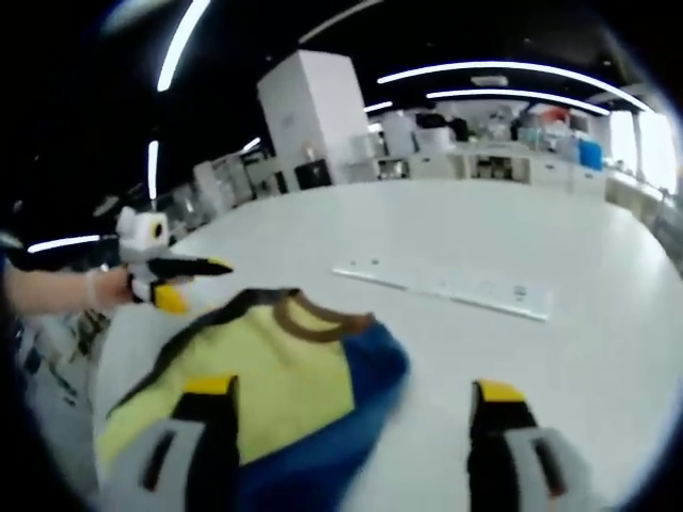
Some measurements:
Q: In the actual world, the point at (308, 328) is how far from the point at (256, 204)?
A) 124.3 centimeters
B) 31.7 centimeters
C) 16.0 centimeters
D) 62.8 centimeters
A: A) 124.3 centimeters
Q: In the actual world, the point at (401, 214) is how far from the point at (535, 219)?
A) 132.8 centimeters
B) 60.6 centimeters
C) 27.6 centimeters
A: C) 27.6 centimeters
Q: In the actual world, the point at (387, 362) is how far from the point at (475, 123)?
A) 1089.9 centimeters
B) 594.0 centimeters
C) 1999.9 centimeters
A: B) 594.0 centimeters
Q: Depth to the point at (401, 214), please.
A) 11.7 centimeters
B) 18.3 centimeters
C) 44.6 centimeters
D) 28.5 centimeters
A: C) 44.6 centimeters
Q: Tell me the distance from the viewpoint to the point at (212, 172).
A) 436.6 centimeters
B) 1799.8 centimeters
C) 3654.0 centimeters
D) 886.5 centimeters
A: A) 436.6 centimeters
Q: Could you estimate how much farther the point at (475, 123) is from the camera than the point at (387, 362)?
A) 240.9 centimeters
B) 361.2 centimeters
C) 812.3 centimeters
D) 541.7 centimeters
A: B) 361.2 centimeters
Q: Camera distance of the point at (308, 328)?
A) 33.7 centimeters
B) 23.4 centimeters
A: B) 23.4 centimeters
